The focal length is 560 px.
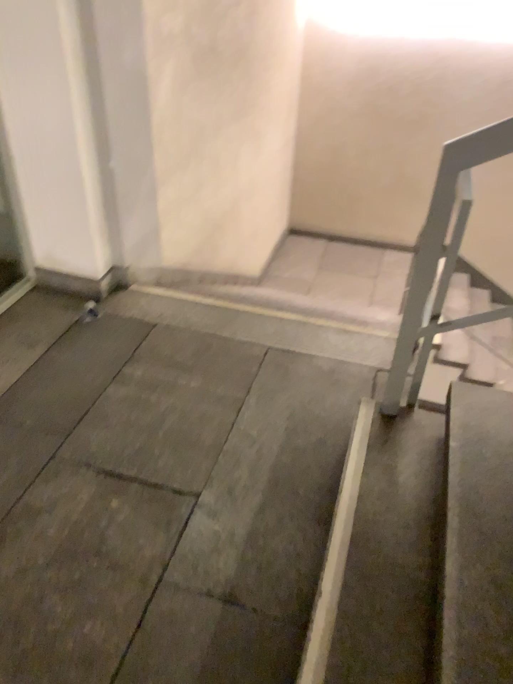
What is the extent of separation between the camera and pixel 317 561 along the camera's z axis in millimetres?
1689

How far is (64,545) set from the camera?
1.72m

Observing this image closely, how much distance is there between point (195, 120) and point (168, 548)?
111 inches

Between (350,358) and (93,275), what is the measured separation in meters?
1.32

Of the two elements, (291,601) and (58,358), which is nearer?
(291,601)

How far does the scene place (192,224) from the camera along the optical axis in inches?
160

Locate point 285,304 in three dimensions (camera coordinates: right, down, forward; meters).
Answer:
(0.16, -0.16, 2.92)

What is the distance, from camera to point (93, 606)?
5.14 feet

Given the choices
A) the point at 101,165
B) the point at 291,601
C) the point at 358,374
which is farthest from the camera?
the point at 101,165

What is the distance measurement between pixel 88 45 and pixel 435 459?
210 centimetres

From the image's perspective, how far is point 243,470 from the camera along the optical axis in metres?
1.98

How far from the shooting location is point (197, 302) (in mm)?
2832

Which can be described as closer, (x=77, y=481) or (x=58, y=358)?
(x=77, y=481)

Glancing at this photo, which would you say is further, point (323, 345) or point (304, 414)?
point (323, 345)

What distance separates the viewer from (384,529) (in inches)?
63.5

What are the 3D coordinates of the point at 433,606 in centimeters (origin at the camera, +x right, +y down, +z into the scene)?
(45, 68, 141)

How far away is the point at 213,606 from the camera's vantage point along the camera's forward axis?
61.9 inches

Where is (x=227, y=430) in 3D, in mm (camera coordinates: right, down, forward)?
(-107, 362, 2133)

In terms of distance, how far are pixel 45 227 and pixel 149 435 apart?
3.97 ft

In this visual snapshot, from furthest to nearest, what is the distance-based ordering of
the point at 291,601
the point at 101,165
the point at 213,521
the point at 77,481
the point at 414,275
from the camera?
the point at 101,165, the point at 77,481, the point at 213,521, the point at 414,275, the point at 291,601

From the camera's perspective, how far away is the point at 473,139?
145cm

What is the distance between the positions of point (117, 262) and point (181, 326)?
562 mm

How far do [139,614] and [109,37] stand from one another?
222cm
